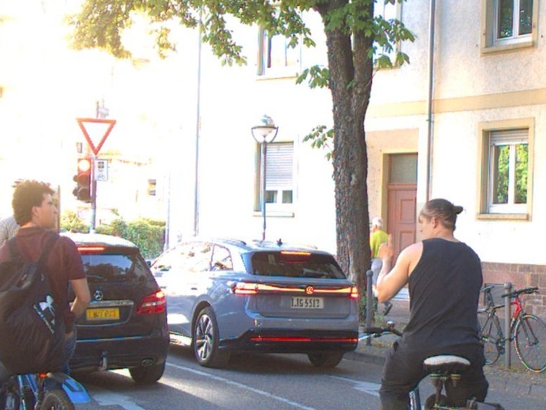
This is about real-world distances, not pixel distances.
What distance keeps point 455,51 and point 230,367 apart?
10.8m

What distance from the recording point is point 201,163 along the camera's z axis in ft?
94.4

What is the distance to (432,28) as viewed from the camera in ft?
77.0

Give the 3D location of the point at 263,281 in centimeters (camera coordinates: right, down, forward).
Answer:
(-11, 85, 1378)

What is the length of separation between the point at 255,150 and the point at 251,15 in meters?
5.55

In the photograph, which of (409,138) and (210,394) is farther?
(409,138)

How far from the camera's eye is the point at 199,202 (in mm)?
28718

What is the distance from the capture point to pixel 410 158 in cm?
2603

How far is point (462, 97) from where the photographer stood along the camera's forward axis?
75.0ft

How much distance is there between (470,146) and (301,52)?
5.50 m

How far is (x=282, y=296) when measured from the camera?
13.9 meters

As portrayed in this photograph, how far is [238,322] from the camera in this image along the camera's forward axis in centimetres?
1381

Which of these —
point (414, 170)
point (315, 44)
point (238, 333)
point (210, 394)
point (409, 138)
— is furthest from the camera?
point (414, 170)

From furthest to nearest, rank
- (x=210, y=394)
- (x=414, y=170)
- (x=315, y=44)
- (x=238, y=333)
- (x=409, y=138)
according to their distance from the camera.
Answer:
(x=414, y=170) → (x=409, y=138) → (x=315, y=44) → (x=238, y=333) → (x=210, y=394)

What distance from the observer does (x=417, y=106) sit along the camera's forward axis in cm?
2390

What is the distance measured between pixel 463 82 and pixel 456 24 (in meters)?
1.16

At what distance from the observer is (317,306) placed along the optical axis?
46.2ft

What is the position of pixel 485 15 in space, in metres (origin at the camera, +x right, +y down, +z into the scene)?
(4.10, -3.49, 22.51)

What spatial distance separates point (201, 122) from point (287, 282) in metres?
15.2

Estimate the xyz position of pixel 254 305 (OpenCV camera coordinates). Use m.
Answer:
(-0.21, 1.12, 13.79)

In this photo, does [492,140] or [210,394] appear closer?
[210,394]

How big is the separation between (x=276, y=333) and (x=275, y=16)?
973 cm
